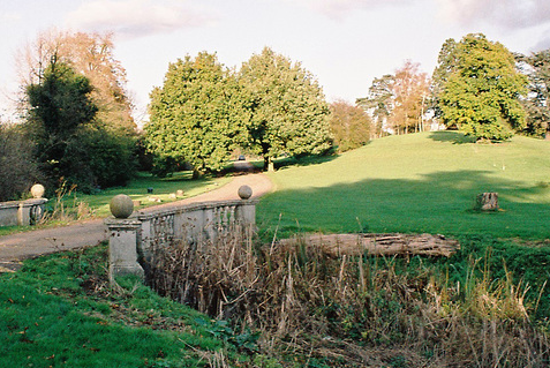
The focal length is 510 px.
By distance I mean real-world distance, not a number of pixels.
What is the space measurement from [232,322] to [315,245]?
3307 mm

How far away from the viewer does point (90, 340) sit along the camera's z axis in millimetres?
5264

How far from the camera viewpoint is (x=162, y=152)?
36995 millimetres

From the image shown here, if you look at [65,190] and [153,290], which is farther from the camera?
[65,190]

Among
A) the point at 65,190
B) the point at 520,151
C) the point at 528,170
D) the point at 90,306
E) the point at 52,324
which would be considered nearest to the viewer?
the point at 52,324

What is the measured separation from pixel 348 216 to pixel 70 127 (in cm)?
1915

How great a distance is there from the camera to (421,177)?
31023 mm

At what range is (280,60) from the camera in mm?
45375

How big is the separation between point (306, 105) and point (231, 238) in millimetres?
33486

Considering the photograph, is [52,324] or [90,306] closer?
[52,324]

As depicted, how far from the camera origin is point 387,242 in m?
11.6

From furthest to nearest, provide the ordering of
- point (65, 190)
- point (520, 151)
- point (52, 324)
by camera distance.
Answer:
point (520, 151) → point (65, 190) → point (52, 324)

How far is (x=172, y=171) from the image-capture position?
40.2 meters

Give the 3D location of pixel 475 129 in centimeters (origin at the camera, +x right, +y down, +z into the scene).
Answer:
(1632, -461, 4414)

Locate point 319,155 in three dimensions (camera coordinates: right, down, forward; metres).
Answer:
(4.41, -3.03, 52.63)

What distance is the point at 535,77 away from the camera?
218 ft

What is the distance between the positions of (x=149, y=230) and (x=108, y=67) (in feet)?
136

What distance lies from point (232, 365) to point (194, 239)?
207 inches

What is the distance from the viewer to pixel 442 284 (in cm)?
992

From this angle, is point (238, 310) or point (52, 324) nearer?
point (52, 324)

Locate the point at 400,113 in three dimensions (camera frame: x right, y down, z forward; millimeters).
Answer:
(17123, -9911, 72582)

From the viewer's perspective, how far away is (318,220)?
49.5 feet

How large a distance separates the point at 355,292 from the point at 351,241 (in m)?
2.35
